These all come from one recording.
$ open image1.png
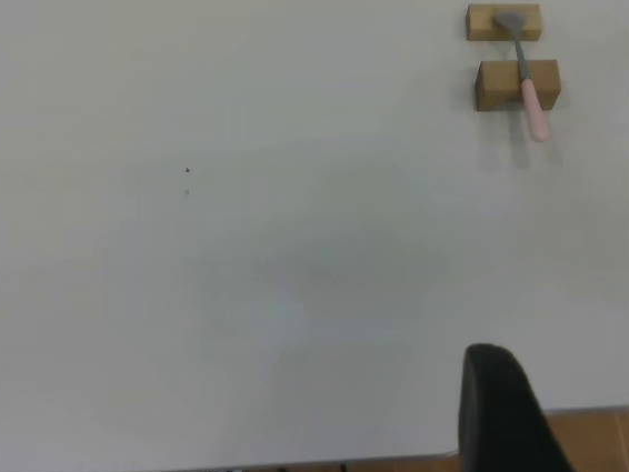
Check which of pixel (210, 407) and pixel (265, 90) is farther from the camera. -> Pixel (265, 90)
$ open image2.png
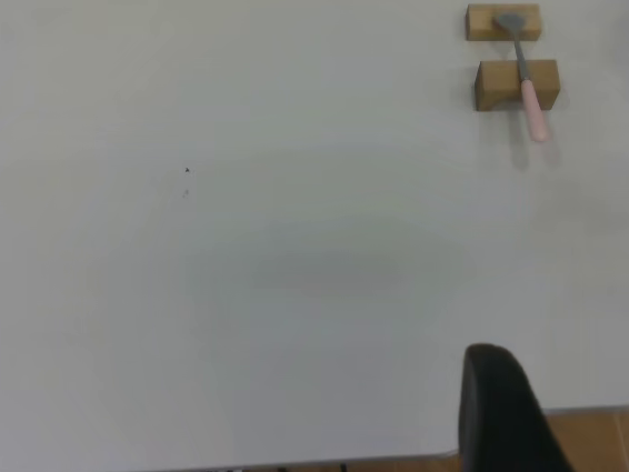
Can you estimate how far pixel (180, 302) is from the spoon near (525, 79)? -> About 318 mm
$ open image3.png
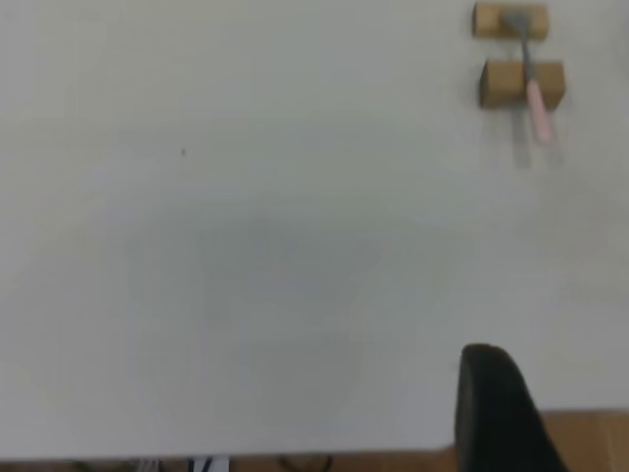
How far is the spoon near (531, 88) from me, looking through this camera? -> About 527 mm
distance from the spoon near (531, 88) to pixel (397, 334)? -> About 219 mm
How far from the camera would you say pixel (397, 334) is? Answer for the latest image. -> About 485 mm
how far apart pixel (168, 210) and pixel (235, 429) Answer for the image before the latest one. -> About 182 mm
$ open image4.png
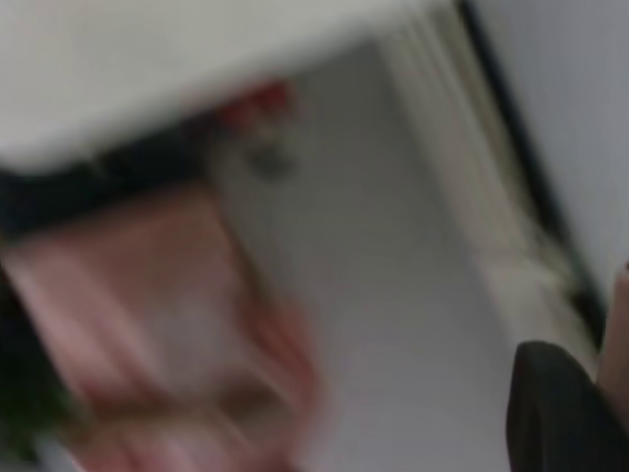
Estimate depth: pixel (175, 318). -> About 1021 mm
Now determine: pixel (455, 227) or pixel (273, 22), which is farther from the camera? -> Pixel (455, 227)
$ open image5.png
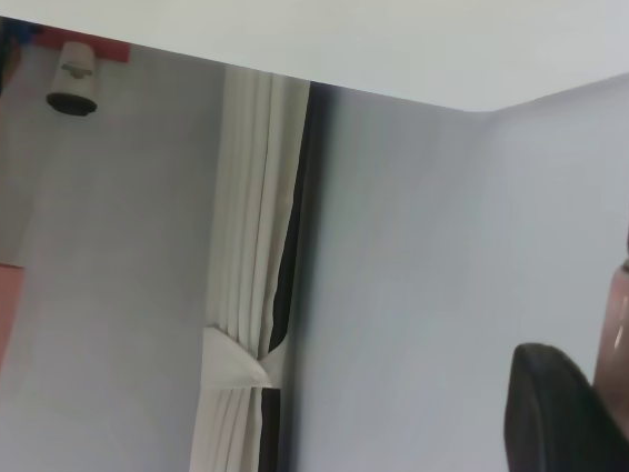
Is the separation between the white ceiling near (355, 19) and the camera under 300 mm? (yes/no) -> No
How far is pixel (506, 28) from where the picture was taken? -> About 439 mm
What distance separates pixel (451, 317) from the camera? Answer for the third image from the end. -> About 490 mm
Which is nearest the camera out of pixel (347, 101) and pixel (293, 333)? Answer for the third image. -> Pixel (293, 333)
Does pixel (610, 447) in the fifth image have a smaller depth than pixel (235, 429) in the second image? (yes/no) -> Yes
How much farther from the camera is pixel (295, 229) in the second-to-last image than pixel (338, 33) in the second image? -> 668 mm
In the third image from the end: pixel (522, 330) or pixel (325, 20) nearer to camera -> Pixel (522, 330)
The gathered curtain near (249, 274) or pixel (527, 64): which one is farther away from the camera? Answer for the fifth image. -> The gathered curtain near (249, 274)
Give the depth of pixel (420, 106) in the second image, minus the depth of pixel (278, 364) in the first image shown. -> 91 mm
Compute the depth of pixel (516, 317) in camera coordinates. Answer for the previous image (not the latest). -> About 1149 mm
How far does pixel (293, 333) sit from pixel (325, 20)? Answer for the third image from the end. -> About 289 mm
